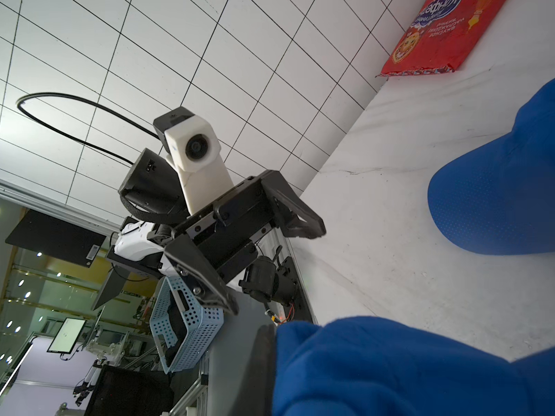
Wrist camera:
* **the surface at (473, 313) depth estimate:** 0.30 metres
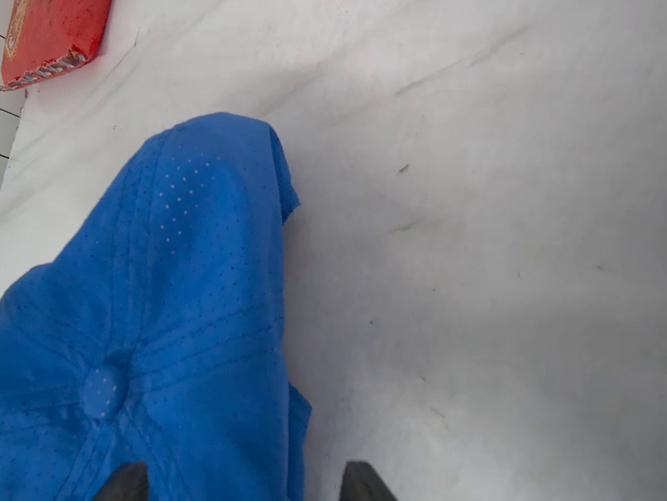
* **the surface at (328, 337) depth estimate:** 0.17 metres
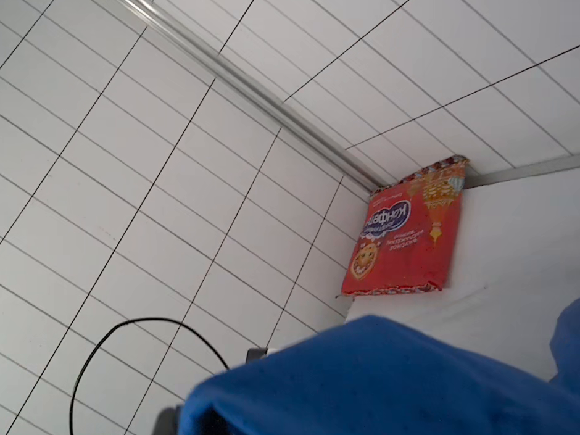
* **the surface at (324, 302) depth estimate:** 0.89 metres
